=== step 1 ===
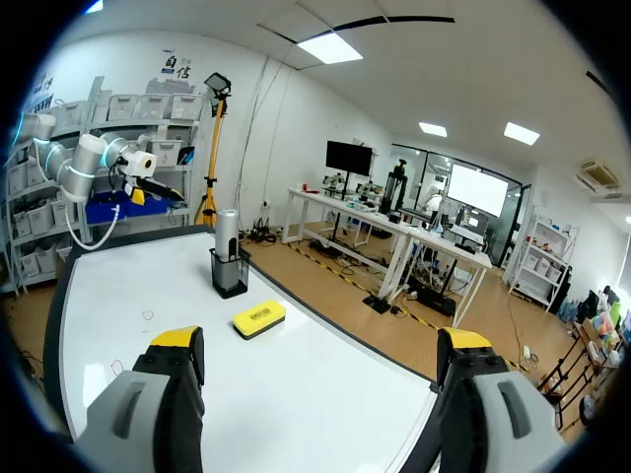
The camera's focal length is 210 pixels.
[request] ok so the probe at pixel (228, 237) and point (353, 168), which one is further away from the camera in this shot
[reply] Point (353, 168).
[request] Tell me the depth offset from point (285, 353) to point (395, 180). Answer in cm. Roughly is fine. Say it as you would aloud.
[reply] Three hundred sixty-five centimetres.
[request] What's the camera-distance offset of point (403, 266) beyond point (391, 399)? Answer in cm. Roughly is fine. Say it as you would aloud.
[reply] One hundred sixty centimetres.
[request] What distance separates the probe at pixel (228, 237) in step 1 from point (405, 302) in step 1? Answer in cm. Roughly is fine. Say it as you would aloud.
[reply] Two hundred one centimetres.
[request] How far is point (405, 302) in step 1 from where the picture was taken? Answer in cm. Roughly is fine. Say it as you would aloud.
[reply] One hundred ninety-seven centimetres.
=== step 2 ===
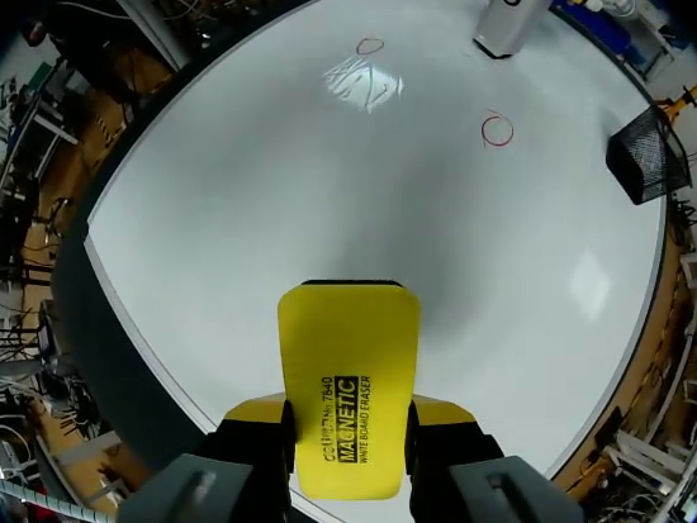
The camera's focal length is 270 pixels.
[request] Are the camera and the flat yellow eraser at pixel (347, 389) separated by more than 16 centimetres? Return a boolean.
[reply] False
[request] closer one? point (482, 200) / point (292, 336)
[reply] Point (292, 336).
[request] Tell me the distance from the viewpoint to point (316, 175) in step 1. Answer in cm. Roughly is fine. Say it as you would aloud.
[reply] Three hundred sixty-one centimetres.
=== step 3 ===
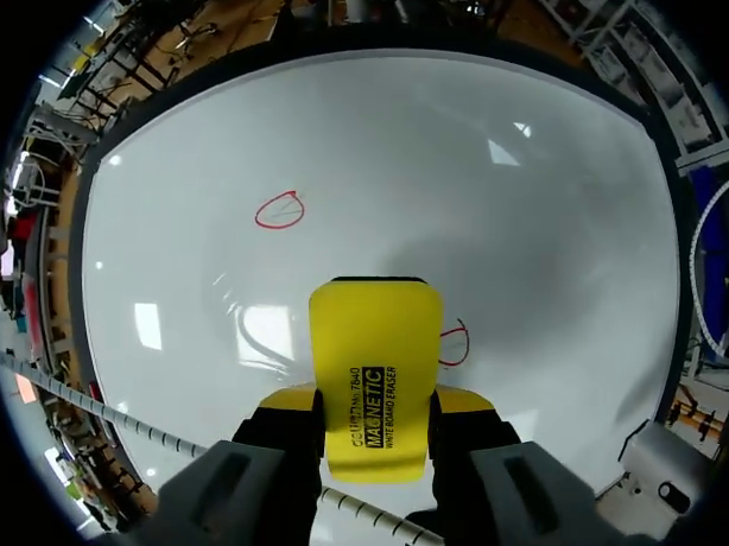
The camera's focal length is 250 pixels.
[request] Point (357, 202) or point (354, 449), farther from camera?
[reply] Point (357, 202).
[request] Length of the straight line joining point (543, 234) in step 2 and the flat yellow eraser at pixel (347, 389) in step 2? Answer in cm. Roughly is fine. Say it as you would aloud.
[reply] Nineteen centimetres.
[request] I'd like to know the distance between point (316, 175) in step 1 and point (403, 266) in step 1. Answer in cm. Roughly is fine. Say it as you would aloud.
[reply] Two hundred forty-one centimetres.
